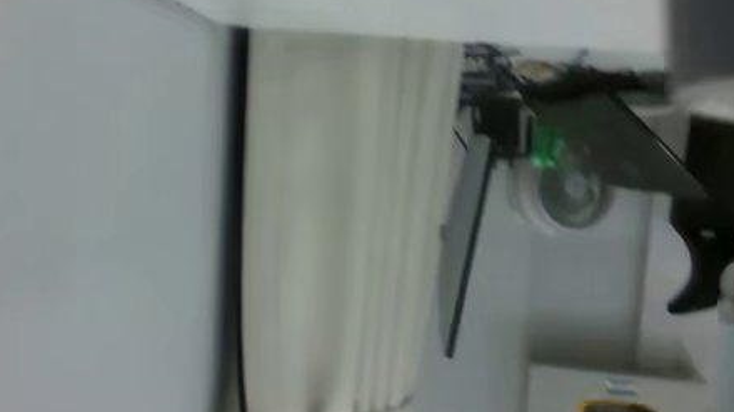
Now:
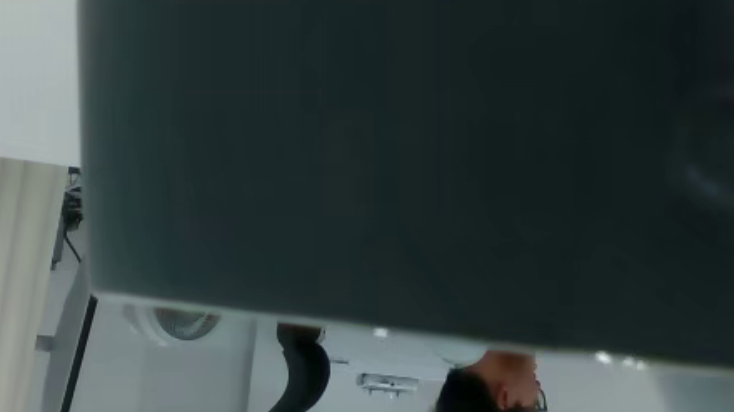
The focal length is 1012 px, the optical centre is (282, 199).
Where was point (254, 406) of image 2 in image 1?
[650, 297]
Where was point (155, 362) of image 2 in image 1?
[542, 253]
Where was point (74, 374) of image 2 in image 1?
[466, 262]
